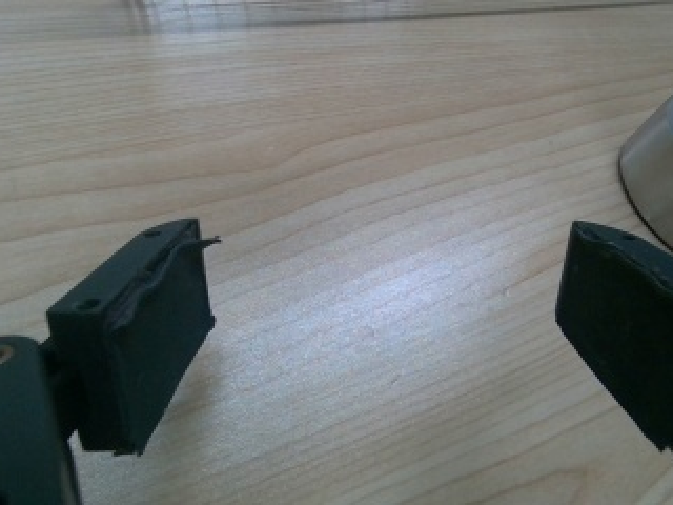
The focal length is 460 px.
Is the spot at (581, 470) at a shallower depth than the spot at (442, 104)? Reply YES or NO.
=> YES.
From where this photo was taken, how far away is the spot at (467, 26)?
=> About 22.9 cm.
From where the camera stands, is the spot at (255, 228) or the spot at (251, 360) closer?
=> The spot at (251, 360).
